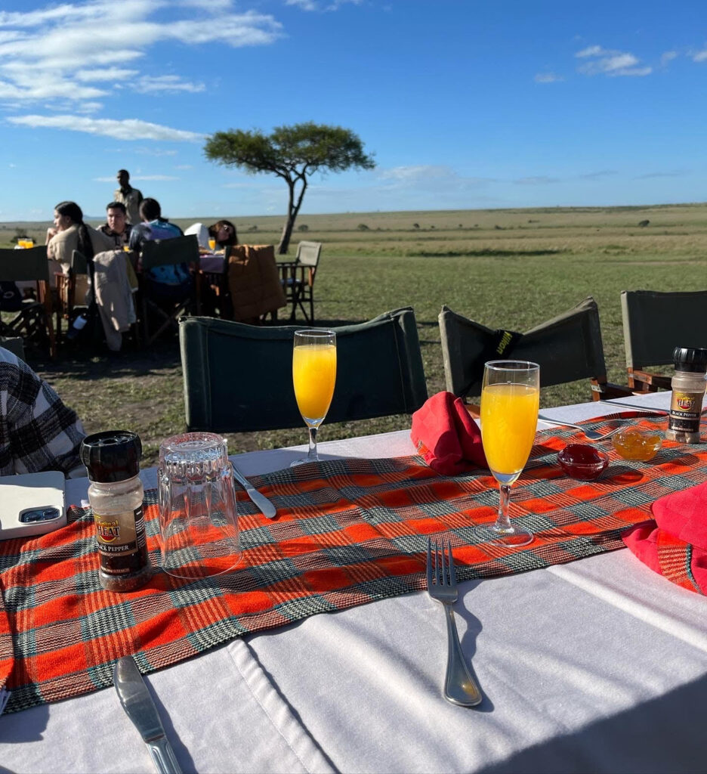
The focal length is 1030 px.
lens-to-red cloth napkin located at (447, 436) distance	1095 millimetres
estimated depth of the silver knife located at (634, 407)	1392 millimetres
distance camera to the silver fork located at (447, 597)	834 millimetres
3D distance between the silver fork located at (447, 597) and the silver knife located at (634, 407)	650 millimetres
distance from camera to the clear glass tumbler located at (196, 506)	958 millimetres
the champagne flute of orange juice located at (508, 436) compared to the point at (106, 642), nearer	The point at (106, 642)
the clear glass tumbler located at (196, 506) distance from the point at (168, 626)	164 millimetres
